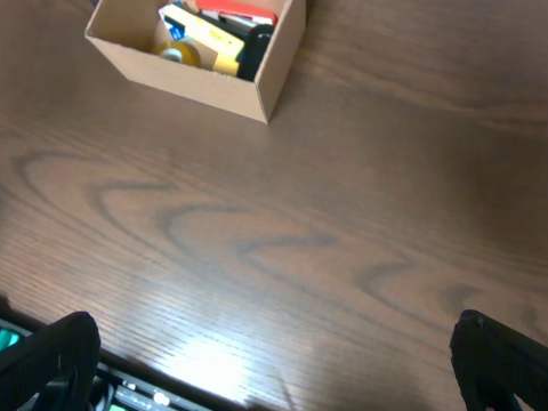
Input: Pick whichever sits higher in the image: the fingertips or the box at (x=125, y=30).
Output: The box at (x=125, y=30)
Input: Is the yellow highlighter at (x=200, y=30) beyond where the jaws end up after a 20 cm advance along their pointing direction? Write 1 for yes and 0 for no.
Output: 1
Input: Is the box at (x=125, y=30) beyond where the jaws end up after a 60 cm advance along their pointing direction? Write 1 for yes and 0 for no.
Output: 0
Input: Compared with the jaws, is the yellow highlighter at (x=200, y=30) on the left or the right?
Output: Left
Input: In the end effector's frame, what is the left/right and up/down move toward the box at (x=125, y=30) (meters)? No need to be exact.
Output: Left 0.17 m, then up 0.08 m
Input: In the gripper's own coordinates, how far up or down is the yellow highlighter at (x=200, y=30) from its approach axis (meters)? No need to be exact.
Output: Up 0.08 m
